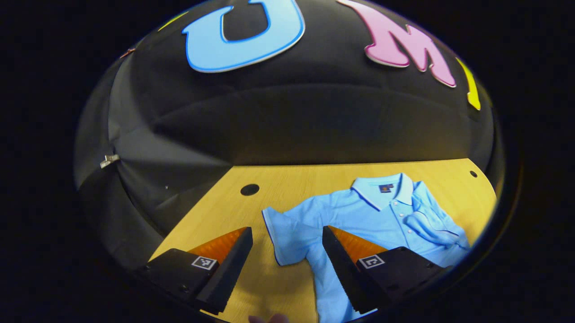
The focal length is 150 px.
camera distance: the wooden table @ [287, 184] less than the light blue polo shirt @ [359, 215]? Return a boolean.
False
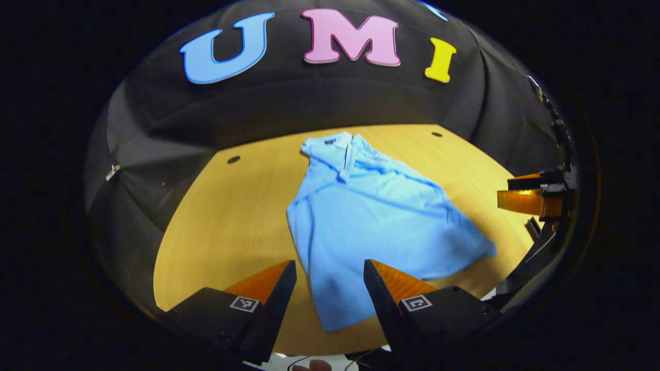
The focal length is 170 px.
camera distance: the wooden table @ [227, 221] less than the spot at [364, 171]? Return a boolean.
True
